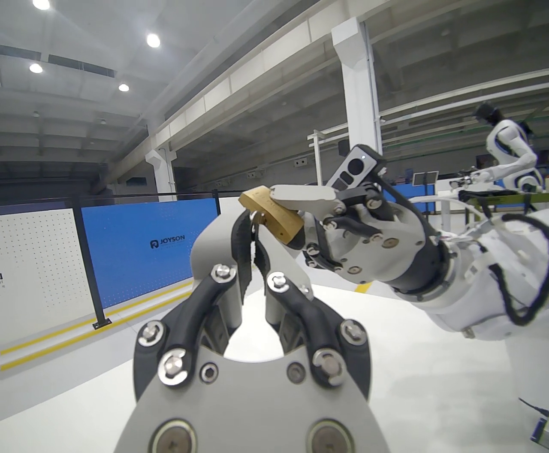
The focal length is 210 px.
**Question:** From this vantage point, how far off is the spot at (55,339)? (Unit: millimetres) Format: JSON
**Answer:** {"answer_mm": 1476}

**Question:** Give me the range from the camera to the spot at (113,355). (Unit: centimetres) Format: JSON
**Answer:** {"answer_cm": 132.9}

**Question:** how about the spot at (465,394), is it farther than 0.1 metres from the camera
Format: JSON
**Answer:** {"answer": true}

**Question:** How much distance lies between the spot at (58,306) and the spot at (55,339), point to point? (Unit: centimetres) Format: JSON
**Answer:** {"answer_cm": 25.2}

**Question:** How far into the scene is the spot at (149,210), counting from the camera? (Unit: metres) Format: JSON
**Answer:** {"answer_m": 2.072}

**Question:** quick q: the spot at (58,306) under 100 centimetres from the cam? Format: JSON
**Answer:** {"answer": false}

